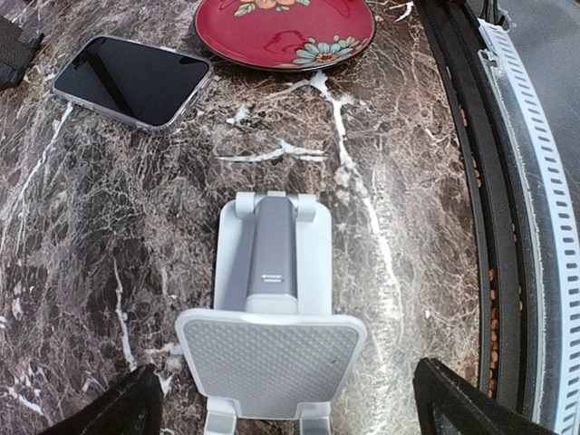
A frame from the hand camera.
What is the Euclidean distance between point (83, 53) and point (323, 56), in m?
Approximately 0.223 m
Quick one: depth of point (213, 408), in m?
Approximately 0.142 m
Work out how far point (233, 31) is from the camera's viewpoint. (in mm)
Approximately 234 mm
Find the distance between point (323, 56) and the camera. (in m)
Approximately 0.222 m
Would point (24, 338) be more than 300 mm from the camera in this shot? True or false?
False
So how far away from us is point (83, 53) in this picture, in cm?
Approximately 22.5 cm
